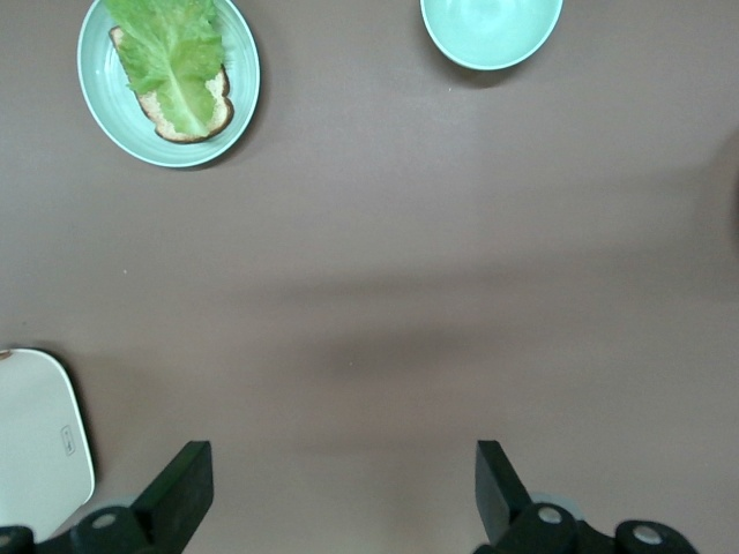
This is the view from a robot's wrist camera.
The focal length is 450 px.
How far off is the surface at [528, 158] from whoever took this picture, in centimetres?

50.2 centimetres

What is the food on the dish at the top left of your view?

Bread topped with lettuce

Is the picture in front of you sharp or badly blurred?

Fairly sharp

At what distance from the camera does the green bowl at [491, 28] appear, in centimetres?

46.6 centimetres

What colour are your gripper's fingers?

Your gripper's fingers are black.

